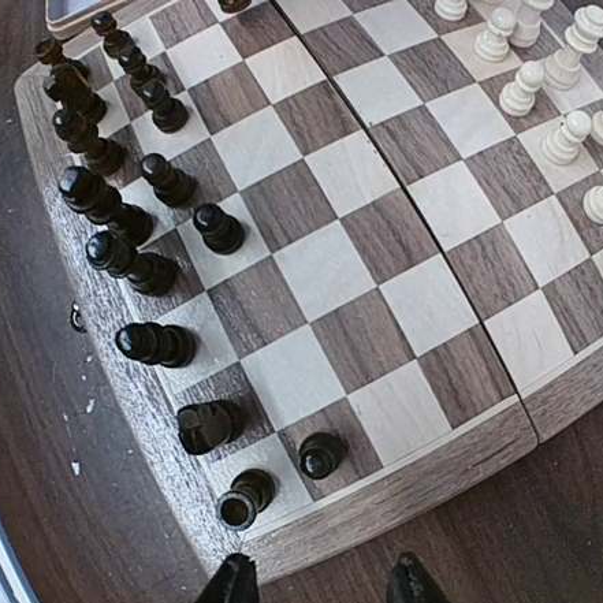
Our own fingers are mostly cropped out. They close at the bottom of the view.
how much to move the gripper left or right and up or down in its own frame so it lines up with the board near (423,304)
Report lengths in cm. right 3.9 cm / up 2.5 cm
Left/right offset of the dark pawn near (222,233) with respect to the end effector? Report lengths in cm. left 3.4 cm
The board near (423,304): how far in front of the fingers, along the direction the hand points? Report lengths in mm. 98 mm
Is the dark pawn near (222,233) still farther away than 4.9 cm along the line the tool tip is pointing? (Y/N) Y
